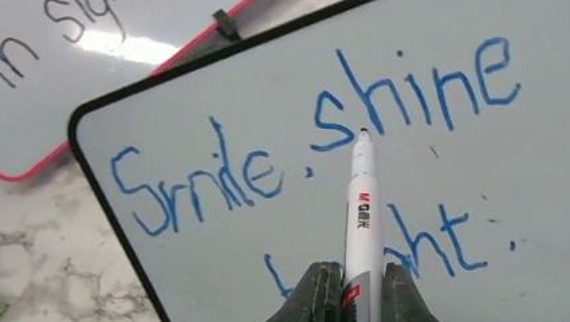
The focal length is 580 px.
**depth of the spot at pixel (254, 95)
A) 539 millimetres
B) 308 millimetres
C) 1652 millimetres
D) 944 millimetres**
B)

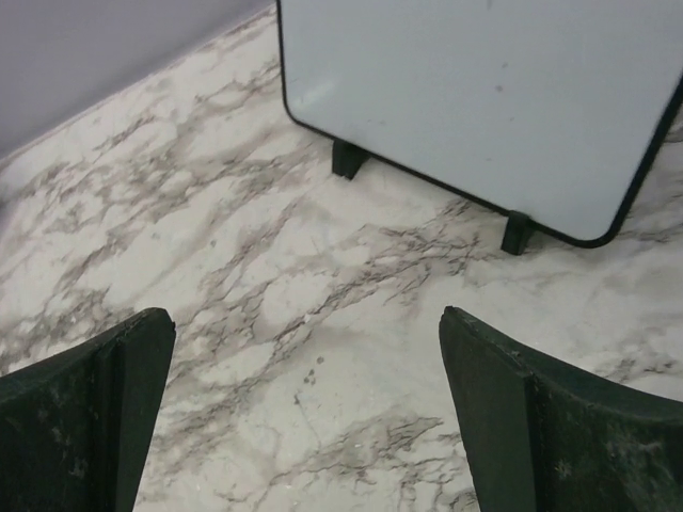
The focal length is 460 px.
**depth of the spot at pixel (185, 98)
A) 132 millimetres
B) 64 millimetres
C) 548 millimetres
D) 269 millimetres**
C)

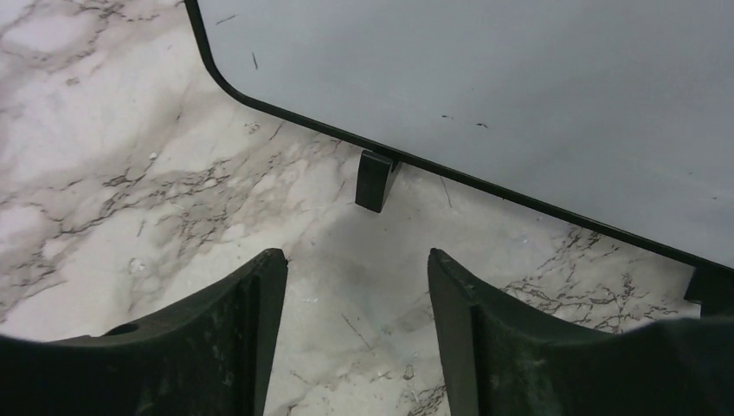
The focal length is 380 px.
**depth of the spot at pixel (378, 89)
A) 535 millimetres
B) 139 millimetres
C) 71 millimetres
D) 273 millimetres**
B)

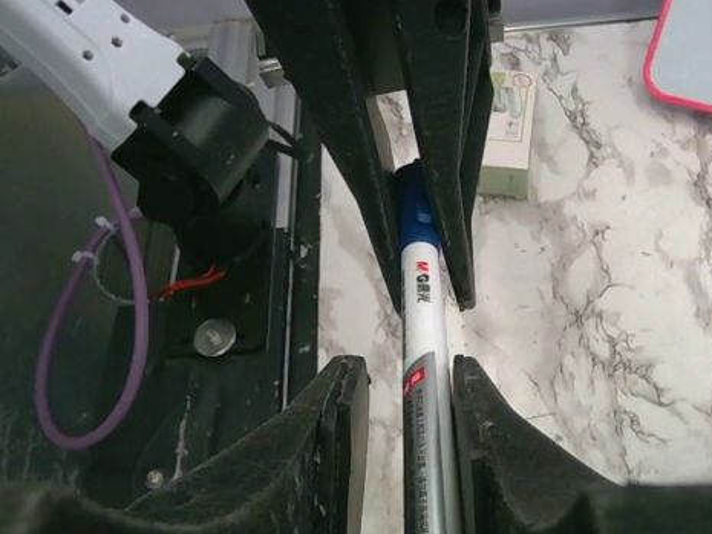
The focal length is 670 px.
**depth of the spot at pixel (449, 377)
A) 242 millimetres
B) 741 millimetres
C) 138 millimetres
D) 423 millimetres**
C)

